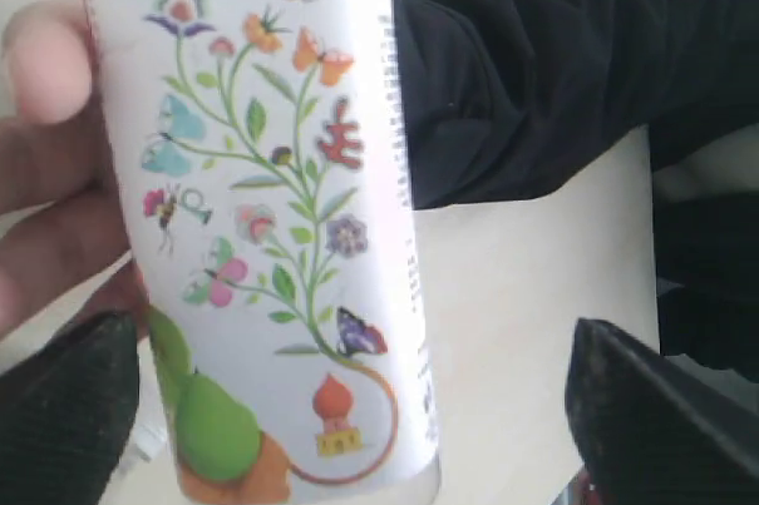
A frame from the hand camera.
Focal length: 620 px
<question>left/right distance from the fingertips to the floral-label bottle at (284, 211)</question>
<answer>14 millimeters left</answer>
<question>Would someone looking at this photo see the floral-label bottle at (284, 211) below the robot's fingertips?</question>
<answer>no</answer>
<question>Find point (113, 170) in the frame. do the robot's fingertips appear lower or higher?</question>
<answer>lower</answer>
